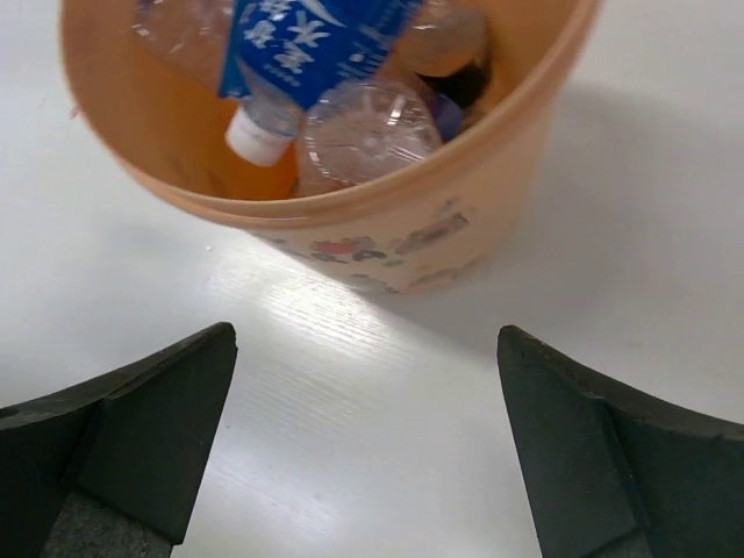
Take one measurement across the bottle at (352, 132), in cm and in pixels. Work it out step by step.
True span ≈ 5.8 cm
Endpoints: (298, 154), (425, 105)
Span in pixels = √((425 − 298)² + (154 − 105)²) = 136 px
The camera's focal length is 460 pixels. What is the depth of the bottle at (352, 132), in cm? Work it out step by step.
Distance from the camera = focal length × true span ÷ span in pixels = 460 × 5.8 ÷ 136 = 19.6 cm
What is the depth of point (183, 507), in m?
0.113
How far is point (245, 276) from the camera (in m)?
0.426
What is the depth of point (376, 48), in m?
0.197
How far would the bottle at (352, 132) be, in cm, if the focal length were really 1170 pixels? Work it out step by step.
Distance from the camera = focal length × true span ÷ span in pixels = 1170 × 5.8 ÷ 136 = 49.9 cm
